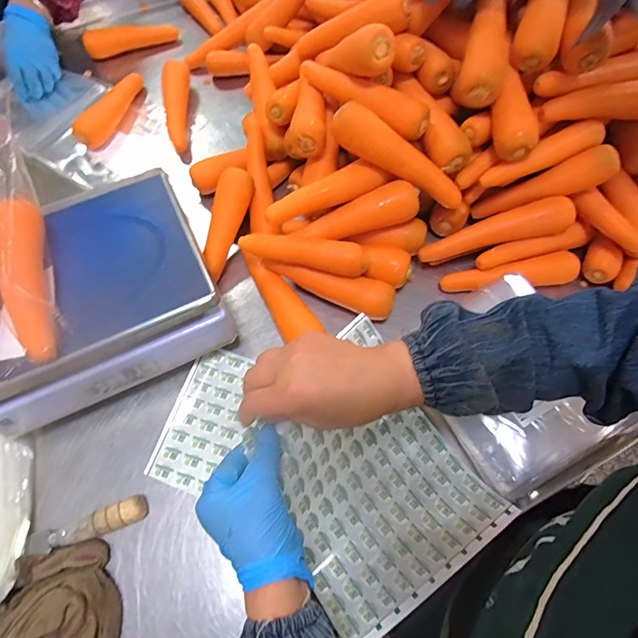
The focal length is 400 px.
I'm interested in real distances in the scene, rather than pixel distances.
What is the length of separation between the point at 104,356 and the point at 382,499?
0.336 m

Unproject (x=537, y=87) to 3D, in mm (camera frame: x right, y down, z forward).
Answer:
(280, -296, 515)

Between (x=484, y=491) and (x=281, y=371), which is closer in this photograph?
(x=281, y=371)

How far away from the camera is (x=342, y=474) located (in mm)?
438

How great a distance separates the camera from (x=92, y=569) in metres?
0.404

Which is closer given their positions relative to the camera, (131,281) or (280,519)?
(280,519)

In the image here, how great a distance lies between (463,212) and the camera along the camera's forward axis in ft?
1.828

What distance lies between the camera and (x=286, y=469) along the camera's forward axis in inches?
14.77

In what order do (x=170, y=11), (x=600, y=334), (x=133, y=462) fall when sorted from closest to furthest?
(x=600, y=334) < (x=133, y=462) < (x=170, y=11)

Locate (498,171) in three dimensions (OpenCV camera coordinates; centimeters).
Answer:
(22.9, -18.7, 51.2)

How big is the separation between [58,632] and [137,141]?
674 millimetres

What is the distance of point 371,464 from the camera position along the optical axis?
451 mm

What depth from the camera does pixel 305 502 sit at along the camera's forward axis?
40.3 cm

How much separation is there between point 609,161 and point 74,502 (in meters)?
0.744

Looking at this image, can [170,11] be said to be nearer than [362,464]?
No

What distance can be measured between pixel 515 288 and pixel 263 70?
0.480 meters

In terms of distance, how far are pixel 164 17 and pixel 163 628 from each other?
1.046 m

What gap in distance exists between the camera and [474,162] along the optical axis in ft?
1.722

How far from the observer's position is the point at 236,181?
545 mm

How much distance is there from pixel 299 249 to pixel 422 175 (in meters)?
0.182

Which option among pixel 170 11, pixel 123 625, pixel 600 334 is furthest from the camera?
pixel 170 11

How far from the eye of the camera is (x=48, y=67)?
2.293ft

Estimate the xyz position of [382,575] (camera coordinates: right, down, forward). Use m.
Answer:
(0.062, 0.252, 0.395)
